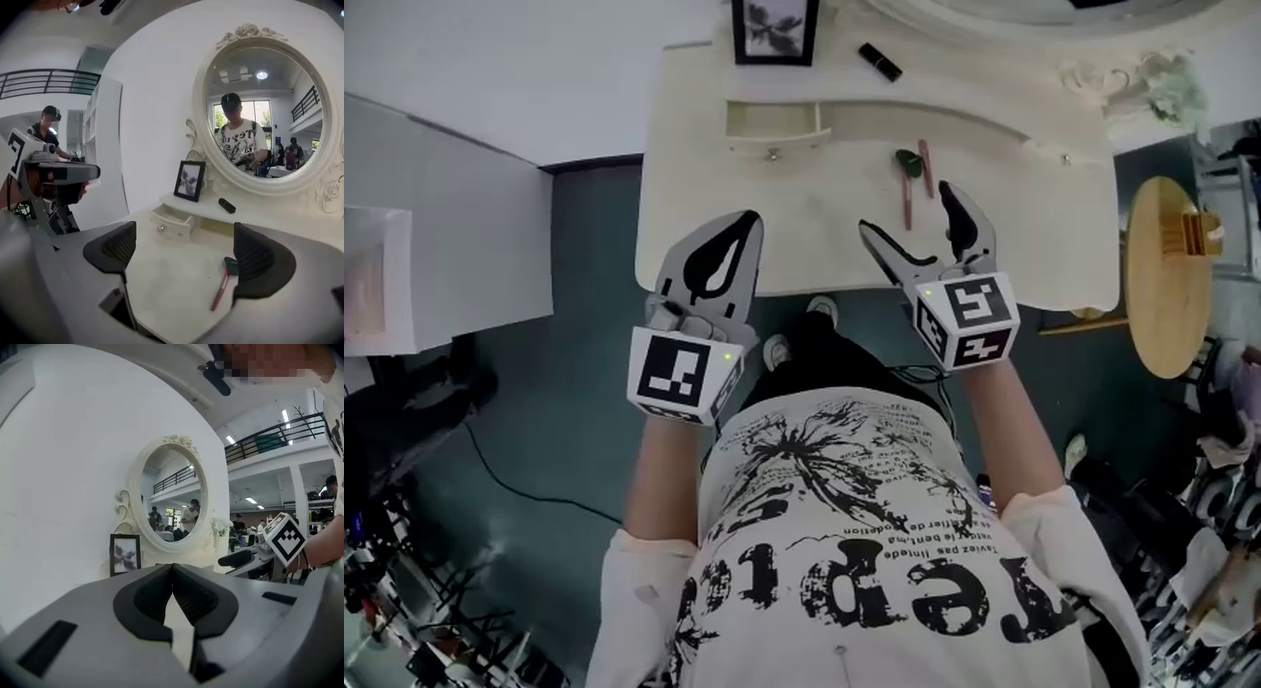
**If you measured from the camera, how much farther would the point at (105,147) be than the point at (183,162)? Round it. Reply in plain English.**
0.51 metres farther.

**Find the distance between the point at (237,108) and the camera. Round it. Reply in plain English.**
Somewhere near 0.30 metres.

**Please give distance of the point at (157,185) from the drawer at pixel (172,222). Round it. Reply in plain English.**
0.43 metres or so.

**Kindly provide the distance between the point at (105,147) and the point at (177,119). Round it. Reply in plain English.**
That's roughly 0.83 metres.

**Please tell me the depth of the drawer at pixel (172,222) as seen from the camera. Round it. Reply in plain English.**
About 0.28 metres.

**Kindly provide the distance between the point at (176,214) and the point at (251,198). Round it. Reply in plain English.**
It comes to 0.29 metres.

